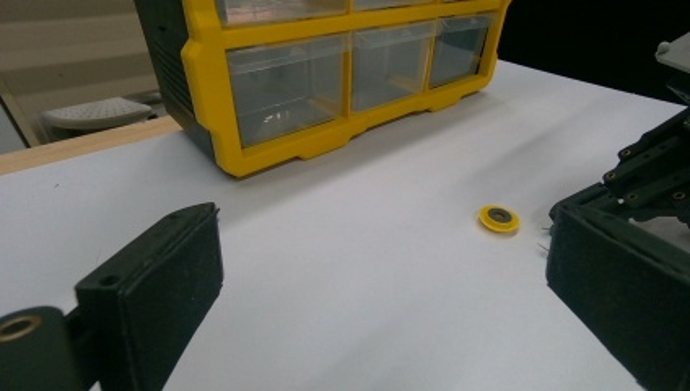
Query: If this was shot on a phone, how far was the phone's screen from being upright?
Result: 36 degrees
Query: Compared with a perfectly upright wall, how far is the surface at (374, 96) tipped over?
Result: 6 degrees
